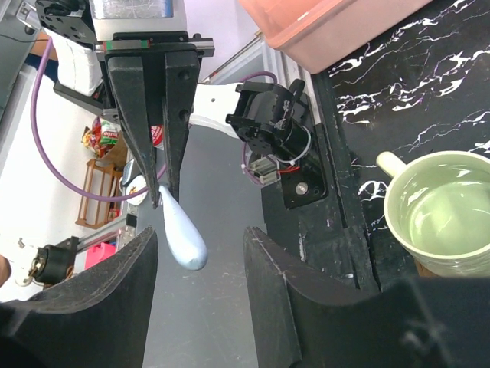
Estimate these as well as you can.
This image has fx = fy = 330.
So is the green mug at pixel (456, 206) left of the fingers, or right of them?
right
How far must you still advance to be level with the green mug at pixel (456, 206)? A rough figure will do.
11 cm
